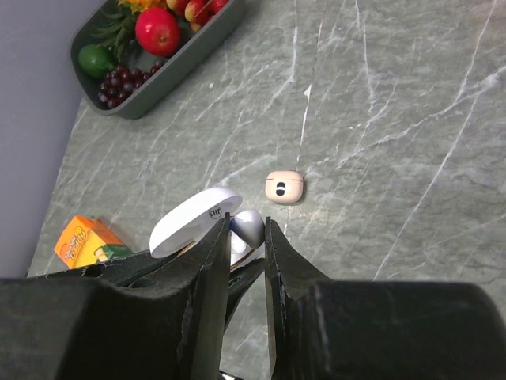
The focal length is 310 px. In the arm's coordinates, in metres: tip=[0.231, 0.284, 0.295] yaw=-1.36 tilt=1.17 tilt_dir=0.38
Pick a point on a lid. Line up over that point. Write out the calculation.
Lid: at (188, 222)
Where the gripper would land: (341, 255)
Gap right in the image ~ -0.027 m
Gap up in the image ~ 0.002 m
Image right, in the arm's axes = (cos(yaw), sin(yaw)) = (cos(-1.36), sin(-1.36)) = (0.209, -0.978)
Image up, in the arm's axes = (-sin(yaw), cos(yaw)) = (0.978, 0.209)
Move = gap right * image right + gap up * image up = -0.027 * (0.209, -0.978) + 0.002 * (0.978, 0.209) = (-0.004, 0.027) m
Target = tip + move = (0.231, 0.284) + (-0.004, 0.027) = (0.227, 0.311) m
Distance to move = sqrt((-0.004)**2 + 0.027**2) = 0.027 m
Lined up to begin with (within 0.02 m)? 0.027 >= 0.02, so no
